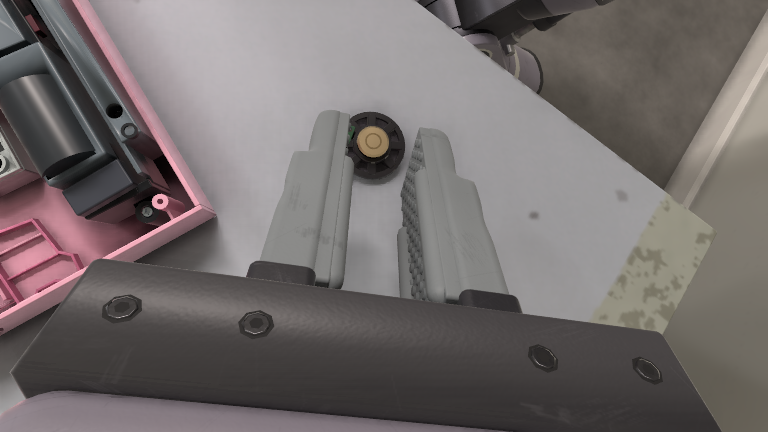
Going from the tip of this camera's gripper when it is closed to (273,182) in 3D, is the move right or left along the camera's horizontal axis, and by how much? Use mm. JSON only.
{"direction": "left", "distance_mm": 43}

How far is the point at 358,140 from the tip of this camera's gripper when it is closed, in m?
0.03

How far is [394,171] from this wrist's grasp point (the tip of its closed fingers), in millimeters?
34

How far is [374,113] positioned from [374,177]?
0.091 ft

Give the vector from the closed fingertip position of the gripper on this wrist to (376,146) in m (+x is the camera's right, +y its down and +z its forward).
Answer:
(-0.001, -0.007, 0.025)

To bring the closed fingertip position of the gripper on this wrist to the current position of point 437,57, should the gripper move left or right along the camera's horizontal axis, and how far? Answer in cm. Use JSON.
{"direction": "right", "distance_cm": 2.6}

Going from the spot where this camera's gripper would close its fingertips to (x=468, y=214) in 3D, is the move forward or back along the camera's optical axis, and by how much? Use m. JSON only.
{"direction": "back", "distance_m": 0.043}

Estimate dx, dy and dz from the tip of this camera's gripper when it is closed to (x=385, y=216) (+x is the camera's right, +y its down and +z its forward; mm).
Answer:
(3, 22, 31)

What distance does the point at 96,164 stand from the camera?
0.468 feet

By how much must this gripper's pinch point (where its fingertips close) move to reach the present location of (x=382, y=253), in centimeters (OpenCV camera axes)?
(0.2, 3.7, 2.9)

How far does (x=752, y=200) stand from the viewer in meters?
0.81

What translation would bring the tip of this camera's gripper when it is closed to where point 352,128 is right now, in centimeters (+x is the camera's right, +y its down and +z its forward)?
(-1.1, -1.5, 2.8)

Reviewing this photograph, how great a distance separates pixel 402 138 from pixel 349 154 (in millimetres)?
24

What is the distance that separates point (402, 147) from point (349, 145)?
2.3cm

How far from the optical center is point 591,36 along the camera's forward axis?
1.07 meters

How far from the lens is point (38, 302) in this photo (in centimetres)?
14.4

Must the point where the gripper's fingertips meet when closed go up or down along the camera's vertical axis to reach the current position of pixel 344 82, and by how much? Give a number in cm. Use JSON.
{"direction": "up", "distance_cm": 3.6}

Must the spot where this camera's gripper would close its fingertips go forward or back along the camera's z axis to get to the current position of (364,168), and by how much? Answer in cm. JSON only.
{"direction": "forward", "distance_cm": 3.0}

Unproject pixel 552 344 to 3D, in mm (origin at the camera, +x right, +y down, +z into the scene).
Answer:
(27, 20, 69)

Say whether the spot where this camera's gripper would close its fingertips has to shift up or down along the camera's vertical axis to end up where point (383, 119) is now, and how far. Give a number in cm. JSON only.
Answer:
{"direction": "up", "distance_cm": 2.0}
